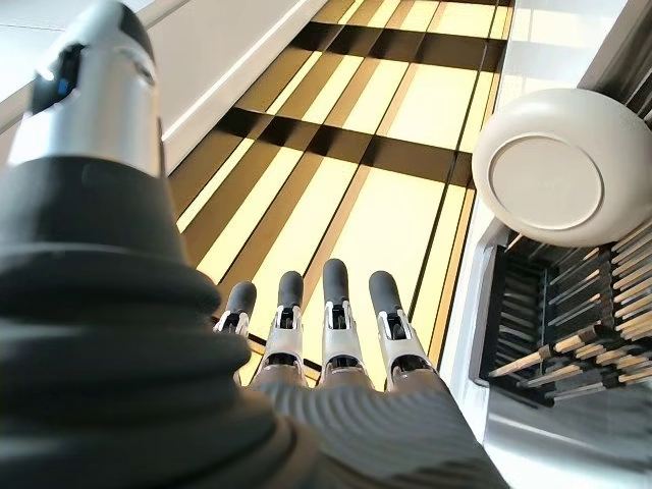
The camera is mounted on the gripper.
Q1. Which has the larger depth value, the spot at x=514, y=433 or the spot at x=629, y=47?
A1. Farther: the spot at x=514, y=433

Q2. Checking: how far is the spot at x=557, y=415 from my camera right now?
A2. 38.9 cm.

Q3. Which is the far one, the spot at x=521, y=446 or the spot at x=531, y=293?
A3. The spot at x=531, y=293 lies farther out.

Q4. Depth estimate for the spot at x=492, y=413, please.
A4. About 40.5 cm from the camera.

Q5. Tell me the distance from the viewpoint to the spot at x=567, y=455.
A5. Close to 36.9 cm.

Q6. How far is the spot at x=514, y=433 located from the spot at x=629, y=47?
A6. Straight line: 41.5 cm.

